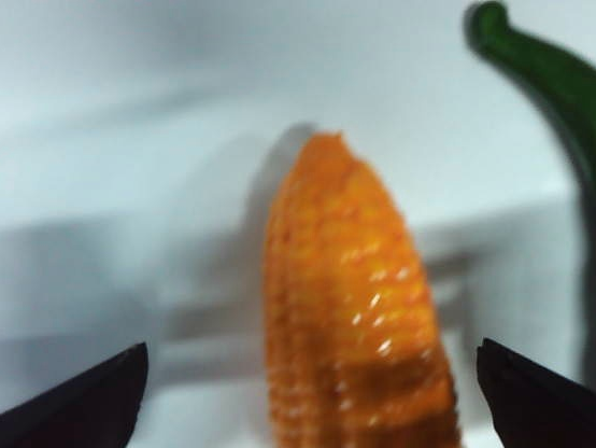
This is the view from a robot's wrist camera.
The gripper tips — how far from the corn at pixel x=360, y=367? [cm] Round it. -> 3 centimeters
